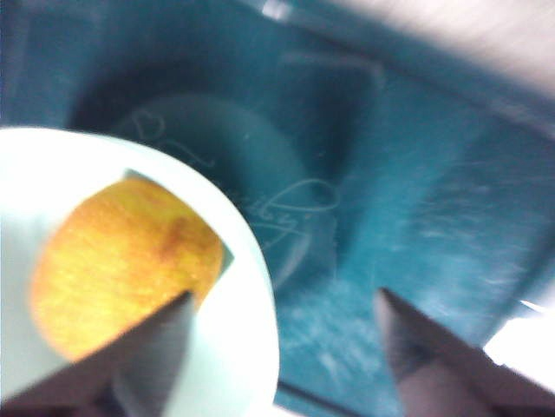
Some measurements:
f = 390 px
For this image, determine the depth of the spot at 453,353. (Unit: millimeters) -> 83 mm.
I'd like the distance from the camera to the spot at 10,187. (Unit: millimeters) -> 119 mm.
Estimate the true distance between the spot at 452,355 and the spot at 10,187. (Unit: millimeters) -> 129 mm.
